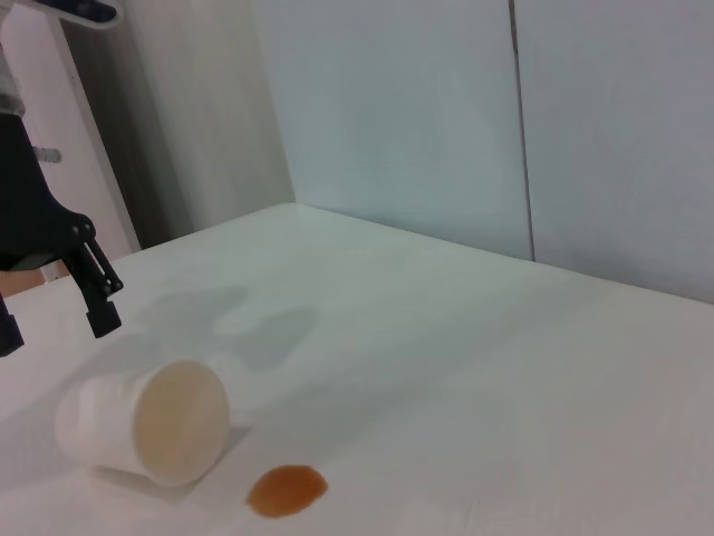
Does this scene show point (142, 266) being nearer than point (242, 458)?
No

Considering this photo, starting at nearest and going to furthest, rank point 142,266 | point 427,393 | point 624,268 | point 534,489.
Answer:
point 534,489, point 427,393, point 624,268, point 142,266

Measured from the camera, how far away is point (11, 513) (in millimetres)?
402

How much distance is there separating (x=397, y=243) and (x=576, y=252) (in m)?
0.201

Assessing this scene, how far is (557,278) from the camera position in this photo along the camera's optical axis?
1.836ft

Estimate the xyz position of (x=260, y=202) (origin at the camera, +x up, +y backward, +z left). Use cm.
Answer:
(12.7, -127.5, 19.6)

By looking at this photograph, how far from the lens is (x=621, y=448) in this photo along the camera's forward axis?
35.8 cm

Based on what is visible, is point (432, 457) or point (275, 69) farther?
point (275, 69)

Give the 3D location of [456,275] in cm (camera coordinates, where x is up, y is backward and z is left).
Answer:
(-0.5, -60.5, -8.3)

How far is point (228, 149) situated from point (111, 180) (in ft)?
1.541

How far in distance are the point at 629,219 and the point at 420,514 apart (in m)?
0.291

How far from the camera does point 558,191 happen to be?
1.824 feet

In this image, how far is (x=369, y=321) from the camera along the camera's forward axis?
55.3 cm

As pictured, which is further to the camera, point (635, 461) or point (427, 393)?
point (427, 393)

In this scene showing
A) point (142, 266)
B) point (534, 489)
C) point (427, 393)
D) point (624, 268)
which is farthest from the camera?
point (142, 266)

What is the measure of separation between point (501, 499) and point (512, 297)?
229 mm

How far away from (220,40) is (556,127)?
2.643 feet

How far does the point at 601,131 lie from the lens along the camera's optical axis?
50.2cm

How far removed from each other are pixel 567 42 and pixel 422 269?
0.233 metres

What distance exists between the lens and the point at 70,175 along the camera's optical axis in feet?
5.528

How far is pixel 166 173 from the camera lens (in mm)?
1611

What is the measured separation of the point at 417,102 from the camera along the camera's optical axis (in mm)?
649

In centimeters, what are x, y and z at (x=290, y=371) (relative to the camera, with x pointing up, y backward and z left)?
(-7.5, -49.9, 5.5)
